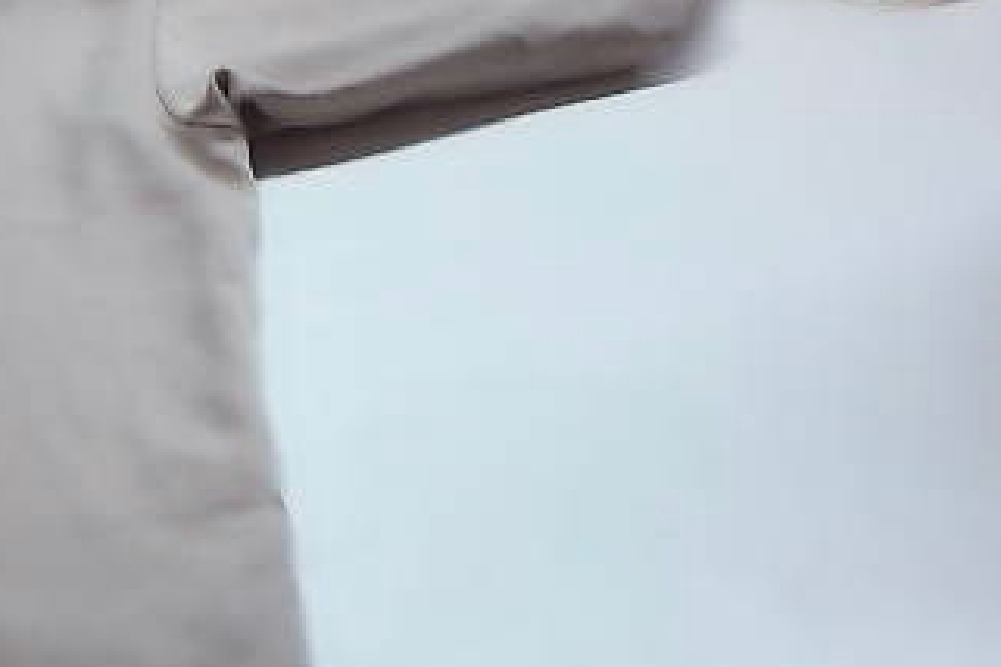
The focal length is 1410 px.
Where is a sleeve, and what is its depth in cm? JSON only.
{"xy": [285, 35], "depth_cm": 57.0}
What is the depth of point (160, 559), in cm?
33.6
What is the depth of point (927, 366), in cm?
35.9
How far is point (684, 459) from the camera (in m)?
0.341
